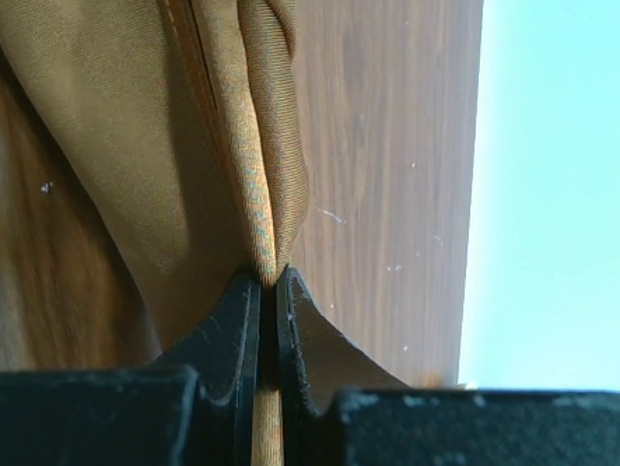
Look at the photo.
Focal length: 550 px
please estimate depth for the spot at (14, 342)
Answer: about 152 mm
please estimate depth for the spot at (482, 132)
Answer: about 642 mm
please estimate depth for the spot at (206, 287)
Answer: about 158 mm
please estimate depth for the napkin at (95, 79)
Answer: about 134 mm
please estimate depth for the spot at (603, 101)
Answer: about 582 mm
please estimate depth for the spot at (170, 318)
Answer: about 169 mm
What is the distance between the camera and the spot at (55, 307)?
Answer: about 163 mm
